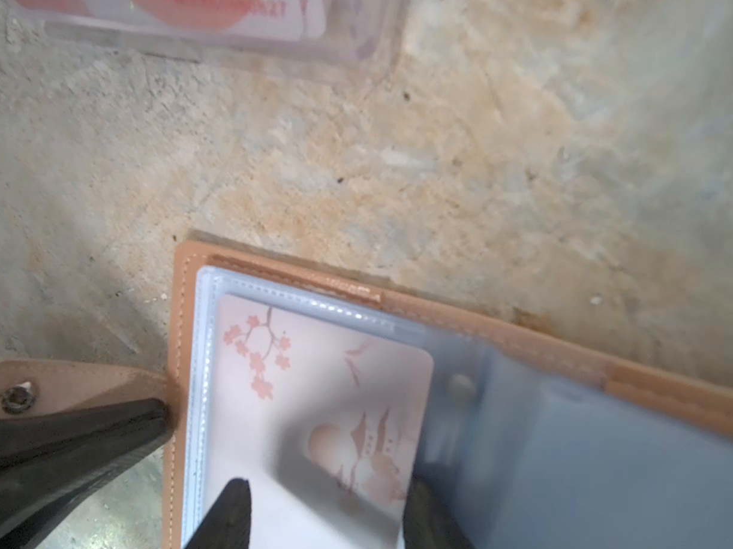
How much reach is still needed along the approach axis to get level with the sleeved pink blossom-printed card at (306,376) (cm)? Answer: 1.9 centimeters
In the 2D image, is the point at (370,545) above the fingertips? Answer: no
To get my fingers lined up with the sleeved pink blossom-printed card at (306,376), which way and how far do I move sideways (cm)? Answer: left 0.5 centimeters
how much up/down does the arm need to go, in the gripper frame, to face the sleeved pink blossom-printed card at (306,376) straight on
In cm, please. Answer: up 1.7 centimeters
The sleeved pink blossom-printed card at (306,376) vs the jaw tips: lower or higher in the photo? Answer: higher
